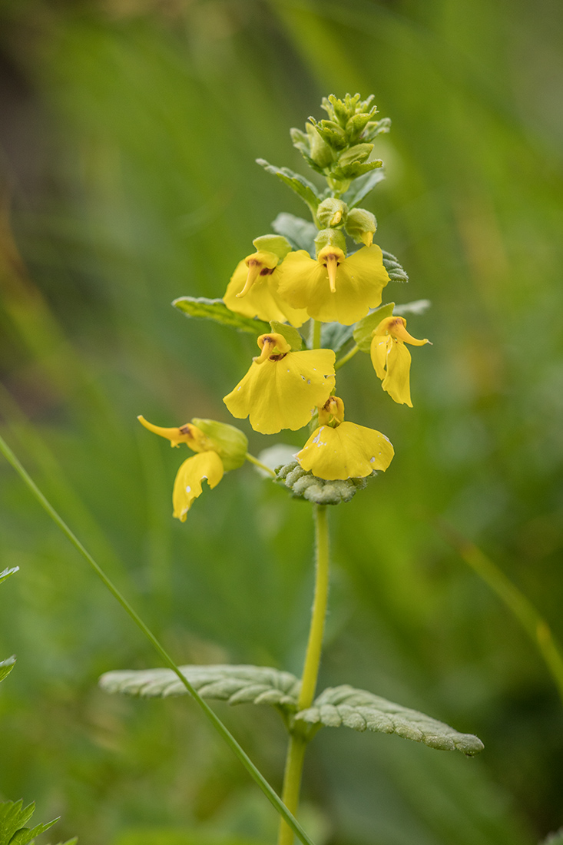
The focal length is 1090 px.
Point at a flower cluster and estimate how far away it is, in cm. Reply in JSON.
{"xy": [312, 297], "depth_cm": 19.8}
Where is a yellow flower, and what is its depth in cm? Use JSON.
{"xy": [334, 283], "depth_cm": 19.3}
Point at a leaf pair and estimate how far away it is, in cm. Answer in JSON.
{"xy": [287, 702], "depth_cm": 21.1}
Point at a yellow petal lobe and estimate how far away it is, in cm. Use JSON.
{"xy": [283, 390], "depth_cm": 19.9}
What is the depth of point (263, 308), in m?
0.218
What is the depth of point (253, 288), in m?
0.213
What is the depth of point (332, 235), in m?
0.200
